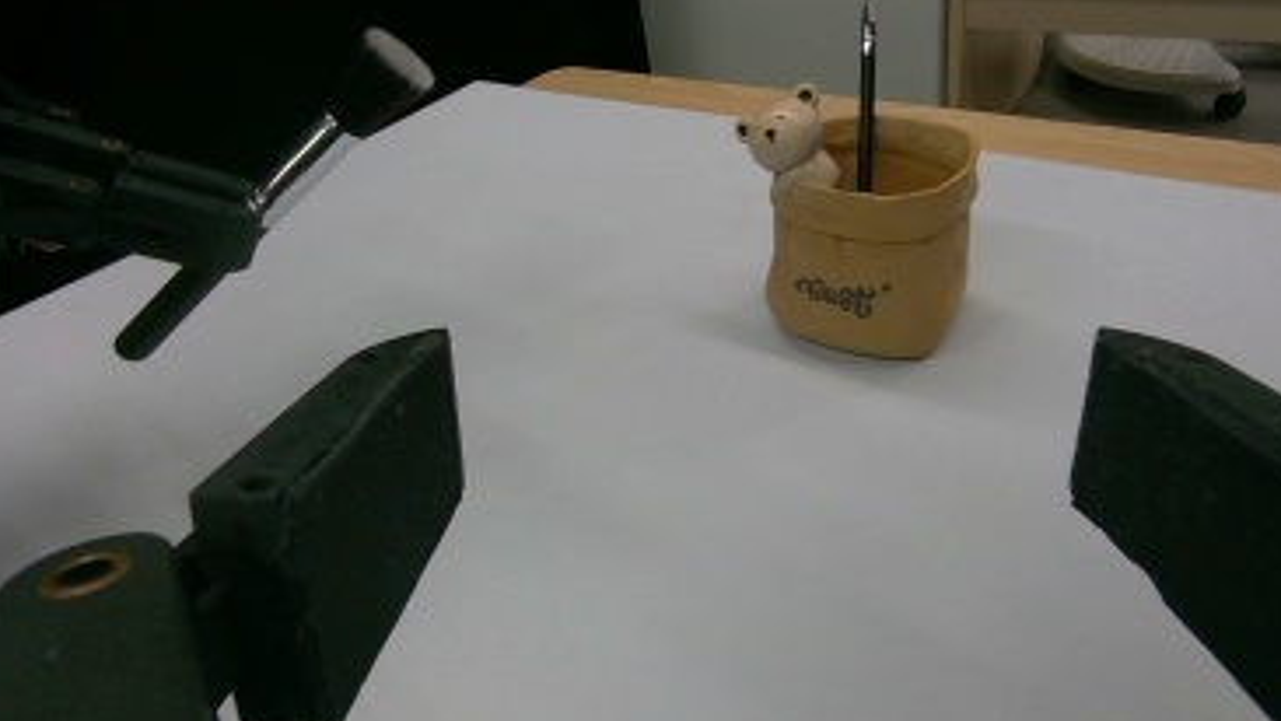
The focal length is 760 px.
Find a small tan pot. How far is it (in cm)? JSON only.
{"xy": [866, 278], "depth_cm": 28.3}
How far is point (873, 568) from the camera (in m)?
0.235
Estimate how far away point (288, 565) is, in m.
0.062
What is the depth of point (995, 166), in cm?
42.5
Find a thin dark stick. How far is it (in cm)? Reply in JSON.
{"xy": [866, 78], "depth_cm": 30.9}
